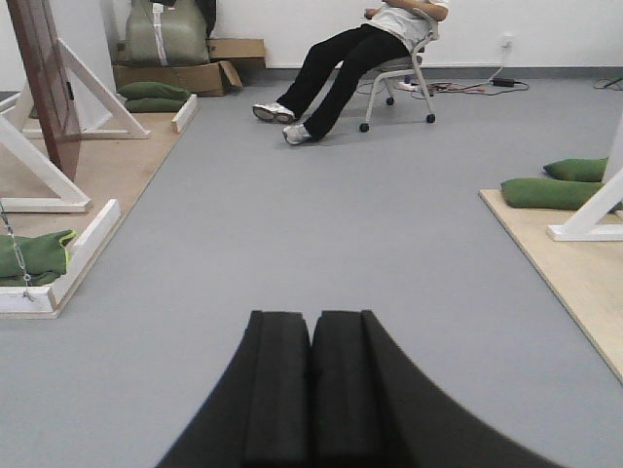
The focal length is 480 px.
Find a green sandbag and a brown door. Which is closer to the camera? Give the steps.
Green sandbag: at (35, 255), depth ~ 148.6 cm
Brown door: at (43, 84), depth ~ 198.9 cm
Compare the depths: 148.6 < 198.9
Answer: green sandbag
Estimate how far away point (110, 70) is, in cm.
331.1
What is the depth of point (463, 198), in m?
2.219
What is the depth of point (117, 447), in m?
1.097
